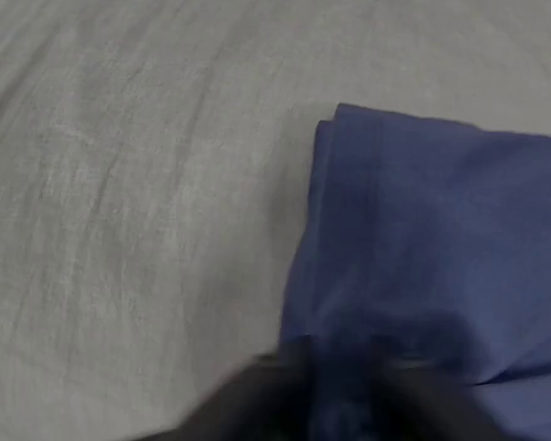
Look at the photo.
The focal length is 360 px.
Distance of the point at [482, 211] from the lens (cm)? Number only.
14.4
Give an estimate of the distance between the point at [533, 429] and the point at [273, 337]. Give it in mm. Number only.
126
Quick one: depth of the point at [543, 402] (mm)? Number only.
118
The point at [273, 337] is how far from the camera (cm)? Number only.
13.1
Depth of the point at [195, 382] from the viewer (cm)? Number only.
12.6
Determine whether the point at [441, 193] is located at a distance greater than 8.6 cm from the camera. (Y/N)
Y
